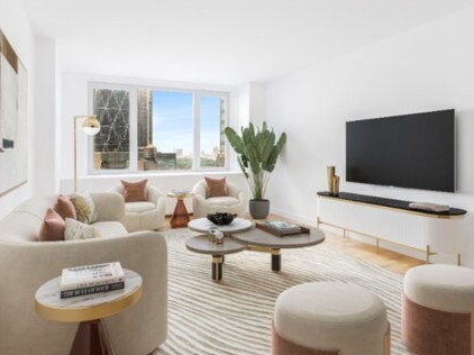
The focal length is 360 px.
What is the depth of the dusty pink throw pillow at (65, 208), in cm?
334.2
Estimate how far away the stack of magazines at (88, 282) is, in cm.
148.5
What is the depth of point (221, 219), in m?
3.668
